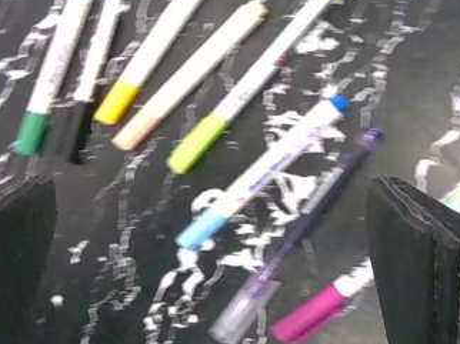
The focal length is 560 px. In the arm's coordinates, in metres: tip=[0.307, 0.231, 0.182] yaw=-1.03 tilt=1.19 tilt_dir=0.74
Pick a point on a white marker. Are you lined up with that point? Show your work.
White marker: at (249, 16)
Where the gripper would land, going straight down: (356, 227)
Error right in the image ≈ -0.053 m
Error up in the image ≈ 0.124 m
Image right, in the arm's axes = (cos(yaw), sin(yaw)) = (cos(-1.03), sin(-1.03)) = (0.515, -0.857)
Image up, in the arm's axes = (-sin(yaw), cos(yaw)) = (0.857, 0.515)
Move = error right × image right + error up × image up = -0.053 × (0.515, -0.857) + 0.124 × (0.857, 0.515) = (0.079, 0.109) m
Target = tip + move = (0.307, 0.231) + (0.079, 0.109) = (0.386, 0.340) m
Length of the move = √(0.079² + 0.109²) = 0.135 m
Lined up (within 0.02 m)? 0.135 ≥ 0.02, so no
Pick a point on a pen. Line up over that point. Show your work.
Pen: at (262, 284)
Where the gripper would land, going straight down: (356, 227)
Error right in the image ≈ -0.051 m
Error up in the image ≈ -0.029 m
Image right, in the arm's axes = (cos(yaw), sin(yaw)) = (cos(-1.03), sin(-1.03)) = (0.515, -0.857)
Image up, in the arm's axes = (-sin(yaw), cos(yaw)) = (0.857, 0.515)
Move = error right × image right + error up × image up = -0.051 × (0.515, -0.857) + (-0.029) × (0.857, 0.515) = (-0.051, 0.029) m
Target = tip + move = (0.307, 0.231) + (-0.051, 0.029) = (0.256, 0.260) m
Length of the move = √((-0.051)² + 0.029²) = 0.059 m
Lined up already (within 0.02 m)? 0.059 ≥ 0.02, so no
